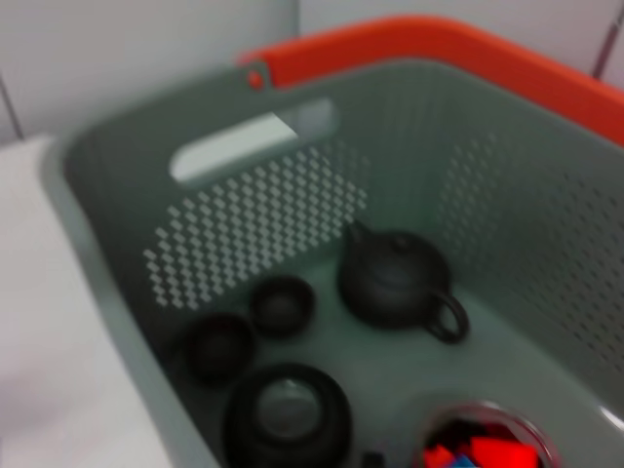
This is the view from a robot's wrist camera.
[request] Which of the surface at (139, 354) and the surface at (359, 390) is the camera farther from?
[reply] The surface at (359, 390)
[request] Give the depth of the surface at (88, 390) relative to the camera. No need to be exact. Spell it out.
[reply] Sixteen inches
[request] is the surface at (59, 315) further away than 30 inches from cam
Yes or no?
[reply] No
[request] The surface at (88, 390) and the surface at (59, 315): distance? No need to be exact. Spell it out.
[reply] Three inches
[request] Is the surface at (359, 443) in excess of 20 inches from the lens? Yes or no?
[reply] No
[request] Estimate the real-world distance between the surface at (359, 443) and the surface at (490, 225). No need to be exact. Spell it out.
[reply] Seven inches
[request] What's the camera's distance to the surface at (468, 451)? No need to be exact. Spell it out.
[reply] Fourteen inches
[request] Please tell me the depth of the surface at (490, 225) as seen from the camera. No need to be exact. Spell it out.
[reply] Sixteen inches
